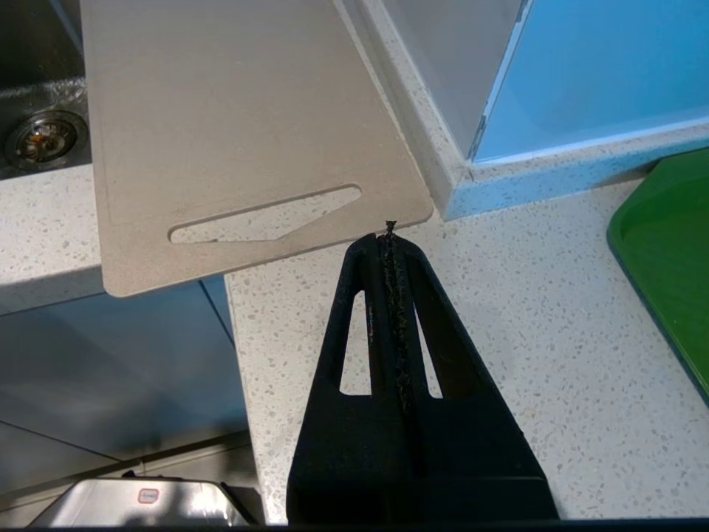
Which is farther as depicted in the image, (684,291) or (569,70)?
(684,291)

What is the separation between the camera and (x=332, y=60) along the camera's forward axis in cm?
46.7

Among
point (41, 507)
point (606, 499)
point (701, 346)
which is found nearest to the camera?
point (606, 499)

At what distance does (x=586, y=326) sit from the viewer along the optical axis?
35.6 centimetres

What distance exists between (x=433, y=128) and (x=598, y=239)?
0.166 m

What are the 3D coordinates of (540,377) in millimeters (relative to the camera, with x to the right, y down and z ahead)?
(128, 77, 333)

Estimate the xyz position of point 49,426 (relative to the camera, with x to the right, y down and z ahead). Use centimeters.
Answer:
(-45.5, 24.0, 69.0)

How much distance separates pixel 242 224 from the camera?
1.246 ft

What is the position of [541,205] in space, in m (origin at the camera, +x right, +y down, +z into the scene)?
(0.158, -0.052, 0.410)

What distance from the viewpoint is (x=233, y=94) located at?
0.442 metres

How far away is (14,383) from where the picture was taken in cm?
51.5

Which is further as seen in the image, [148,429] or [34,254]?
[148,429]

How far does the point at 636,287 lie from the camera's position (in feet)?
1.230

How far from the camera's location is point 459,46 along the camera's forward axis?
1.061 feet

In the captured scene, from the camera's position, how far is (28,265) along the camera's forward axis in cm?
35.4

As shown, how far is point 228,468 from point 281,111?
1.018 meters

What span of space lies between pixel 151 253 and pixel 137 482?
71.0 cm

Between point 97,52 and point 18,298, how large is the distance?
0.855 feet

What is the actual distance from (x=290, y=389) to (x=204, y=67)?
32.8 centimetres

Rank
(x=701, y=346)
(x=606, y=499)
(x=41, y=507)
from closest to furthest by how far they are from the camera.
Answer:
(x=606, y=499) → (x=701, y=346) → (x=41, y=507)

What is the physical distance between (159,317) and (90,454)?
25.40 inches

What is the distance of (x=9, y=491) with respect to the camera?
102.4 cm
